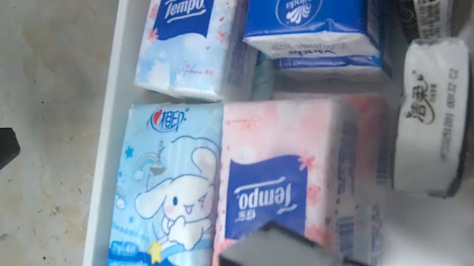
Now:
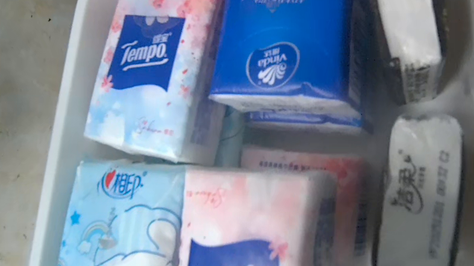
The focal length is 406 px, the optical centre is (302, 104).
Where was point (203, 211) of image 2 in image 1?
[240, 135]
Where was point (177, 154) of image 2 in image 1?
[216, 92]
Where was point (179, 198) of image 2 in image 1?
[218, 129]
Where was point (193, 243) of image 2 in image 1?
[232, 163]
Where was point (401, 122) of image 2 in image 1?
[414, 46]
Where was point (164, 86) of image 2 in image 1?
[203, 33]
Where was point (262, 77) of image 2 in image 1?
[290, 17]
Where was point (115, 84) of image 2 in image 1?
[160, 36]
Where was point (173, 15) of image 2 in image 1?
out of view
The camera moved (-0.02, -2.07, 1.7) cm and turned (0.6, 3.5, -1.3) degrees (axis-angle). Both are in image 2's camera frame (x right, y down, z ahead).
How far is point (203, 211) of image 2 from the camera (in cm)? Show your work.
Same point in image 1: (240, 135)
Lens distortion: small, but non-square pixels can throw off triangulation
Depth ≈ 13.4 cm
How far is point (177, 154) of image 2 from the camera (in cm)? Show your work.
Same point in image 1: (216, 92)
Lens distortion: small
With the camera's turn undone = (216, 92) rotated by (-0.6, -3.5, 1.3) degrees = (190, 94)
Shift in y = 94 - 154 = -60 px
Pixels from centre = 94 - 104 = -10 px
Depth = (focal length × move down - pixels from centre × move ahead) / shift = (406 × (-2.07) - (-10) × 1.7) / (-60) = (-840.42 - (-17)) / (-60) = -823.42 / (-60) = 13.7 cm
